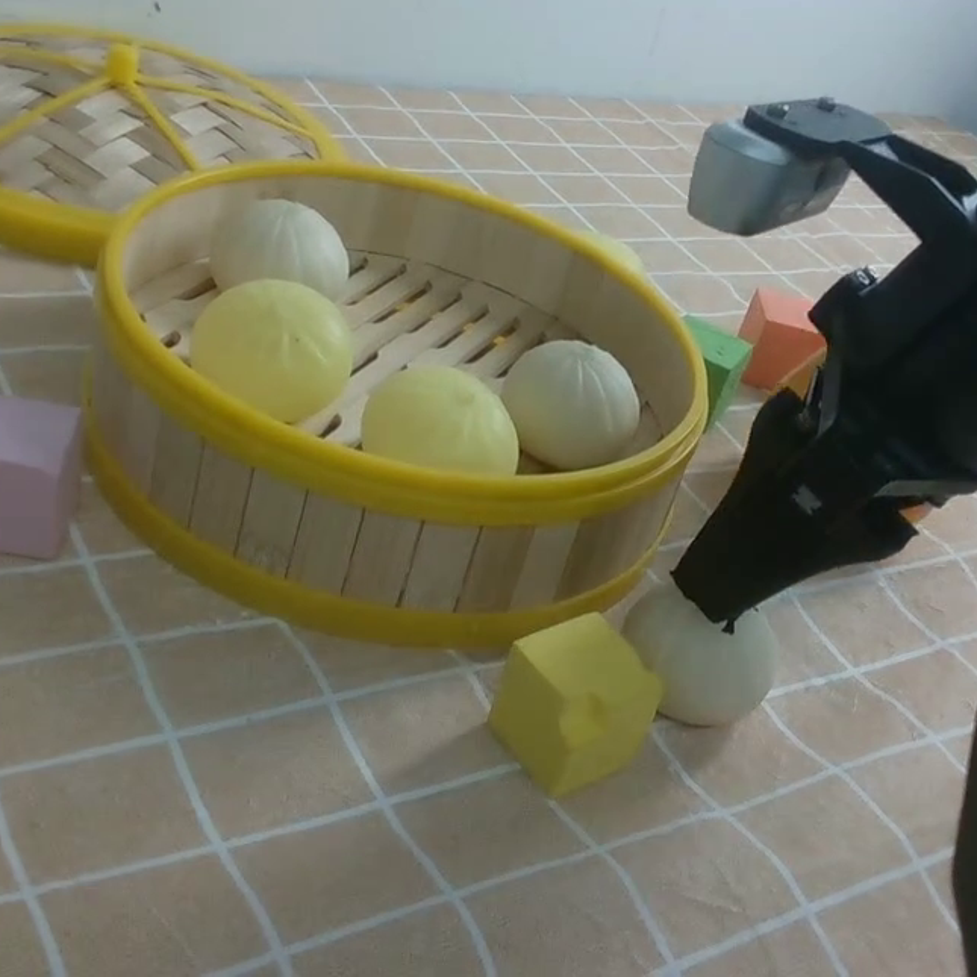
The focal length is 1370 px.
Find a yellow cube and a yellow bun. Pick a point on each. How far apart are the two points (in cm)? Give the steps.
Yellow cube: pixel (577, 694), depth ≈ 39.1 cm
Yellow bun: pixel (268, 330), depth ≈ 46.2 cm
Offset in the image plane ≈ 15.1 cm
Depth offset = 46.2 − 39.1 = 7.1 cm
Distance = √(offset in the image plane² + depth offset²) = √(15.1² + 7.1²) = 16.7 cm
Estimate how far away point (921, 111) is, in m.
1.132
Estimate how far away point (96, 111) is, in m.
0.618
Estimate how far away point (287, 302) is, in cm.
47.1
